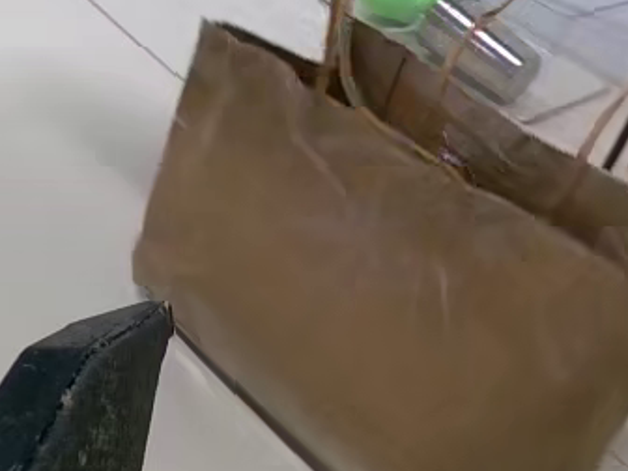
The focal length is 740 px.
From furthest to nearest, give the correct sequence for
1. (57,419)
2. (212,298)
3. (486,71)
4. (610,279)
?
(486,71)
(212,298)
(610,279)
(57,419)

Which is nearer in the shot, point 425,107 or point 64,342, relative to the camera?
point 64,342

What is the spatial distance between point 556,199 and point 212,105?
13.5 cm

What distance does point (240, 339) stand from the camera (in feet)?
0.984

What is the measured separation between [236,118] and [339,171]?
0.050 metres

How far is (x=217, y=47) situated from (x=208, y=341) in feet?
0.395

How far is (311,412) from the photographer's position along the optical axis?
28.3 centimetres

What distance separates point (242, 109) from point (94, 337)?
209 millimetres

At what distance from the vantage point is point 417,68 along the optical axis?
0.276 m

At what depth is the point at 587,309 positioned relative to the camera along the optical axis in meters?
0.220

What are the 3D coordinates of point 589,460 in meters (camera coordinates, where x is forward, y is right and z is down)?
(0.239, 0.092, 0.075)

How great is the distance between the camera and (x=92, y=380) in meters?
0.075

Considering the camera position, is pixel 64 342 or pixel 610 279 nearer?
pixel 64 342

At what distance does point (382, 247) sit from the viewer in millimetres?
255

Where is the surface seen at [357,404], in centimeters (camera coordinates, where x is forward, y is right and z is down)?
(26.8, 1.6, 6.2)

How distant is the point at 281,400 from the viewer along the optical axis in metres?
0.294

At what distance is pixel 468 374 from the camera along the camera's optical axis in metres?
0.242

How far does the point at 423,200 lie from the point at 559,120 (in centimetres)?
41.2

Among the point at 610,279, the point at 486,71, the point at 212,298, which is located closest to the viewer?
the point at 610,279

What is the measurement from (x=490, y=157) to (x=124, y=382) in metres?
0.196

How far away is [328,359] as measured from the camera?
27.3 centimetres

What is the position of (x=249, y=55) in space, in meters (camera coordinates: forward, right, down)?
(0.276, -0.024, -0.066)

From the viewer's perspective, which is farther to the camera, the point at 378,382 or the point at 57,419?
the point at 378,382
